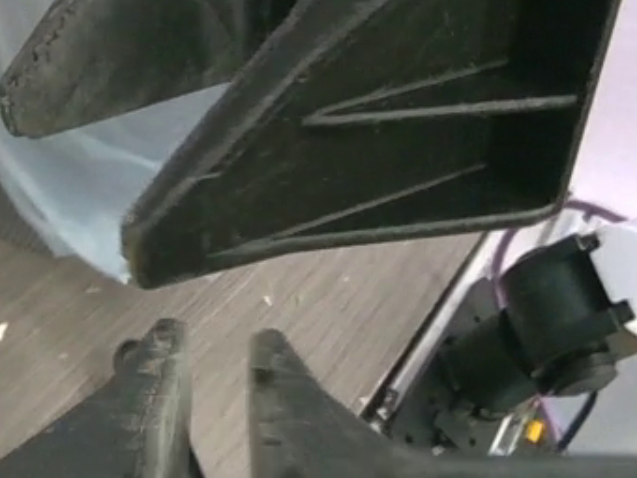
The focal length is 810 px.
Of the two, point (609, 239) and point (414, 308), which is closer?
point (609, 239)

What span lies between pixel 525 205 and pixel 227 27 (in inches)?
3.09

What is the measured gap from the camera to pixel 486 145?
0.504ft

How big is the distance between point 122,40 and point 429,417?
44.2 centimetres

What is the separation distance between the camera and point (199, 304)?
513 mm

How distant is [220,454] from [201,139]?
1.224ft

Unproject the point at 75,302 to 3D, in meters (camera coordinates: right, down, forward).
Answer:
(-0.143, 0.037, 0.462)

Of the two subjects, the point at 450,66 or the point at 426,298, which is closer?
the point at 450,66

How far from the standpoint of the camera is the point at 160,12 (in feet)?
0.562

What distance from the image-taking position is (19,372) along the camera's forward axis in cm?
42.1

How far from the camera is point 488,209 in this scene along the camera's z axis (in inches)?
5.99

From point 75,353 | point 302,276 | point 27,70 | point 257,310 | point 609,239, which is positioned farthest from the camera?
point 302,276

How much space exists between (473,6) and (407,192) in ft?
0.111

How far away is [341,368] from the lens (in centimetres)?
55.3

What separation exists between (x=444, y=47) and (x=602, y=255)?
1.275 feet

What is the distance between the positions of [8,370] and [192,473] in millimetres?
112

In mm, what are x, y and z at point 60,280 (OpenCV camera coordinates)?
(-152, 24, 464)

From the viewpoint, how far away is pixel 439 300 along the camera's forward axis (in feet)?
2.120

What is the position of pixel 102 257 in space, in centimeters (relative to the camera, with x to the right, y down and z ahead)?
(-10.3, 0.9, 37.6)

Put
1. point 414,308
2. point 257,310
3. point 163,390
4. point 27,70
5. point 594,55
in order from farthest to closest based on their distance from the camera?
point 414,308, point 257,310, point 27,70, point 594,55, point 163,390

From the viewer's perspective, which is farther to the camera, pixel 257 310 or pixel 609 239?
pixel 257 310

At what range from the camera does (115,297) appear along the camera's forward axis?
0.479 metres

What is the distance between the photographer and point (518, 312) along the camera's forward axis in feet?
1.710
